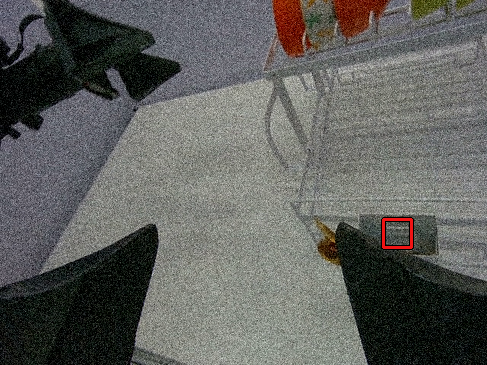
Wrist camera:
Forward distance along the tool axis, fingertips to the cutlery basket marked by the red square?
10.7 cm
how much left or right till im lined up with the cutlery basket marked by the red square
18.2 cm to the right
